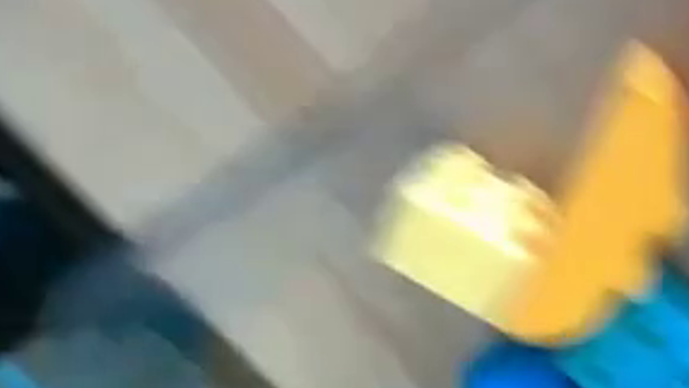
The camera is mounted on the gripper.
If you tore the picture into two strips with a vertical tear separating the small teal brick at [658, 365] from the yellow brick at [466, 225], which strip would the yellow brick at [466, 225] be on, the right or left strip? left
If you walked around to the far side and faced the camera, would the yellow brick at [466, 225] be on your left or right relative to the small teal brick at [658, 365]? right
